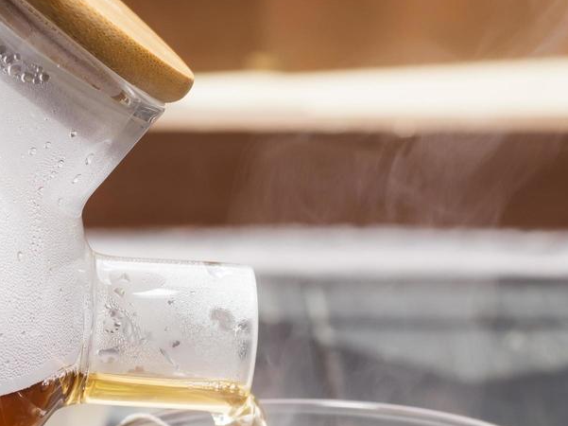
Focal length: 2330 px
### With the gripper opened to 5.5 centimetres, will the teapot spout fit between the fingers?
[A] Yes
[B] No
A

